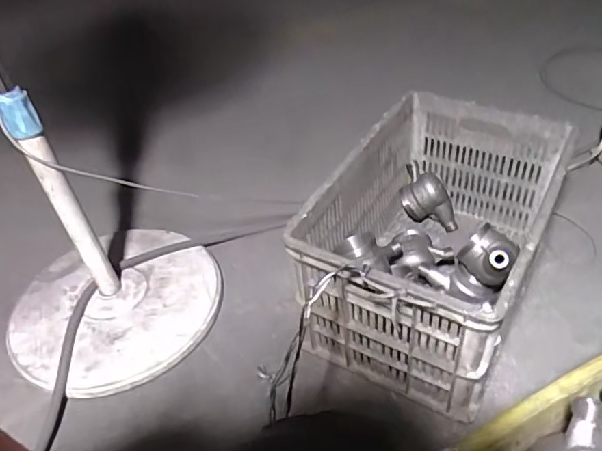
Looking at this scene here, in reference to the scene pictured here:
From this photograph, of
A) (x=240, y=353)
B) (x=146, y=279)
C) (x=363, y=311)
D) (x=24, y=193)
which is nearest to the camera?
(x=363, y=311)

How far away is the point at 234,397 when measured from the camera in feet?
2.868

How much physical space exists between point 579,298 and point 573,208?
0.274 meters

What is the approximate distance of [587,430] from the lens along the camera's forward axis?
0.440 meters

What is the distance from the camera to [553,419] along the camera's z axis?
0.501m

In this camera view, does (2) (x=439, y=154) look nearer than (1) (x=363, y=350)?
No

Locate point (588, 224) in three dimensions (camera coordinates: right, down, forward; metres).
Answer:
(0.592, -0.002, 1.086)

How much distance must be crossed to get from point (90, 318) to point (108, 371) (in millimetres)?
107

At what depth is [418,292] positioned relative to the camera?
0.662m

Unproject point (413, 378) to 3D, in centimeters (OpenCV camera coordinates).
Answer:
(17.3, 23.5, 82.2)

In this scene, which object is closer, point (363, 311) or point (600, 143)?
point (363, 311)

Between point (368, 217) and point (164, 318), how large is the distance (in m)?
0.406

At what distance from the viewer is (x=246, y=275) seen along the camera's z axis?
3.483 ft

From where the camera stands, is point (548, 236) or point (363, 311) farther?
point (548, 236)

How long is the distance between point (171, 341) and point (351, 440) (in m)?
0.602

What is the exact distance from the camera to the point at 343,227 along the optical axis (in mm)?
905

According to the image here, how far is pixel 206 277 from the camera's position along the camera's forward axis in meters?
1.026

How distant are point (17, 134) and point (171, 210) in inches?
17.03

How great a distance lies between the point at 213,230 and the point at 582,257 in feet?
2.356

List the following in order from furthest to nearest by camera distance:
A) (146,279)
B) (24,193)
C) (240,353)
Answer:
(24,193) → (146,279) → (240,353)

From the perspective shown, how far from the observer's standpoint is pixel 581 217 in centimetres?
110.4

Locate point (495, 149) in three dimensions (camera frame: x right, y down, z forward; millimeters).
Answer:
(357, -140, 975)

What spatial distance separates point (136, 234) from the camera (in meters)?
1.118
